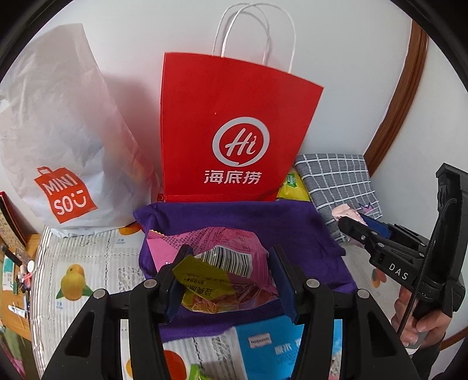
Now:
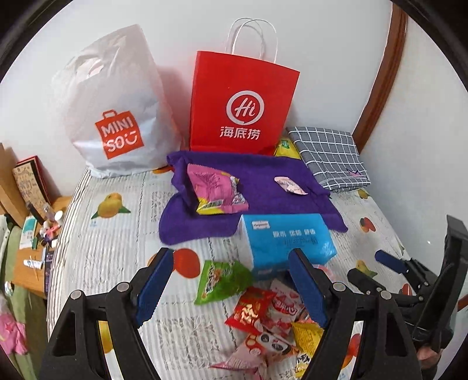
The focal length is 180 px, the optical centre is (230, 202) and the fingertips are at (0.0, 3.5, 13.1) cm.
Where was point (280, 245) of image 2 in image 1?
[283, 361]
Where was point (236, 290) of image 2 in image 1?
out of view
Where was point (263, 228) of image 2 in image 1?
[263, 345]
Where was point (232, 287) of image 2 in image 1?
out of view
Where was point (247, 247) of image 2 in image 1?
[240, 360]
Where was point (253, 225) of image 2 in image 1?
[250, 342]
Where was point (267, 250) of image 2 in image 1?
[265, 371]
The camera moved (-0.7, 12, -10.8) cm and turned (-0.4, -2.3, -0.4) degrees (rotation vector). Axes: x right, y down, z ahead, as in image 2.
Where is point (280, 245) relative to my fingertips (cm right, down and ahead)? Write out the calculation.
Match in image 1: (283, 361)
Lens distortion: too large to triangulate
Depth by eye ≈ 24.3 cm
Right of the camera ≈ 7.2 cm
Down from the camera ≈ 6.0 cm
Offset = (right, down, depth) − fingertips = (7.2, 6.0, 24.3) − (0.0, 3.5, 13.1) = (7.2, 2.5, 11.2) cm
Between the fingers? no
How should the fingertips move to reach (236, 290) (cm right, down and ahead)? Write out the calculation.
Match in image 1: out of view, so can't triangulate
Depth by eye ≈ 21.8 cm
Right of the camera ≈ 0.8 cm
Down from the camera ≈ 11.6 cm
Offset = (right, down, depth) − fingertips = (0.8, 11.6, 21.8) − (0.0, 3.5, 13.1) = (0.8, 8.1, 8.7) cm
Between the fingers? no
